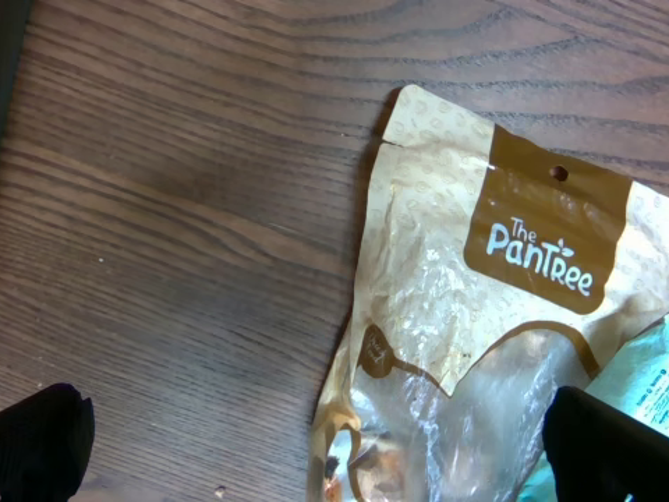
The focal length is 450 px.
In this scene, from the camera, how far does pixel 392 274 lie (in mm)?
184

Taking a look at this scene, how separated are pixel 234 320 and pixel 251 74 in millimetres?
115

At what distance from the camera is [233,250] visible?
8.42 inches

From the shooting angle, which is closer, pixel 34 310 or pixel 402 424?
pixel 402 424

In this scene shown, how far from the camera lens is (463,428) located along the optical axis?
193mm

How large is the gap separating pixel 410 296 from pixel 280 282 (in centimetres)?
6.7

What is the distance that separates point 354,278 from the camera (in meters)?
0.217

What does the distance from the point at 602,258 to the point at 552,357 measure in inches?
1.88

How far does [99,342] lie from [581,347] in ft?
0.758

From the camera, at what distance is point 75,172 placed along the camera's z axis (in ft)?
0.670

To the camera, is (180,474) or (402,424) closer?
(402,424)

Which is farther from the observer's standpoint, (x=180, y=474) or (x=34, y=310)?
(x=180, y=474)

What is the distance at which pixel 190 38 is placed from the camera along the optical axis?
0.194 m

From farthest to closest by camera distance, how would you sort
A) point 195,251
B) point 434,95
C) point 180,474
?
point 180,474 > point 195,251 > point 434,95

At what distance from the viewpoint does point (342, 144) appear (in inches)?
8.06

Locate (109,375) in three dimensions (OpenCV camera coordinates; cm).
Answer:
(-11.7, 6.5, 22.7)

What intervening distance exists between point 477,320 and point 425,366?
28 millimetres

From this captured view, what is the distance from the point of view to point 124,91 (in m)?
0.197

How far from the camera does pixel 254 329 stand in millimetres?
223

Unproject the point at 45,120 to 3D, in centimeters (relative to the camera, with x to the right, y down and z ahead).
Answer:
(-13.3, -6.0, 19.9)

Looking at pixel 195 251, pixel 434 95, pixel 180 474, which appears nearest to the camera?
pixel 434 95

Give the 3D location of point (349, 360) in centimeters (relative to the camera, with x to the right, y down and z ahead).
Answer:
(0.7, 5.1, 21.2)

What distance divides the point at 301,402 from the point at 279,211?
0.324 ft
